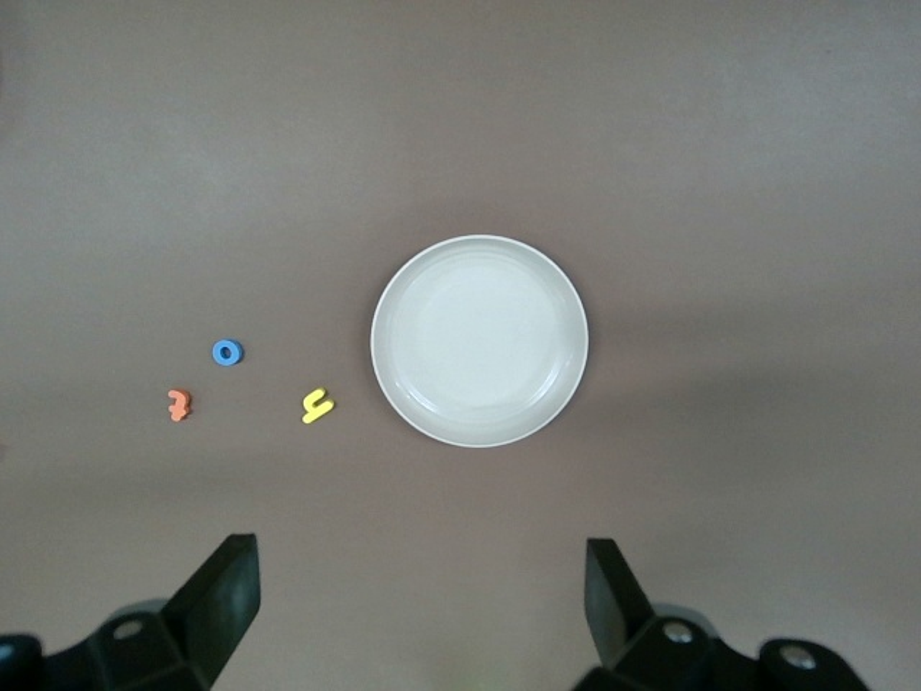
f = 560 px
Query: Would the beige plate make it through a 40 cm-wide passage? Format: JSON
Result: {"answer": true}
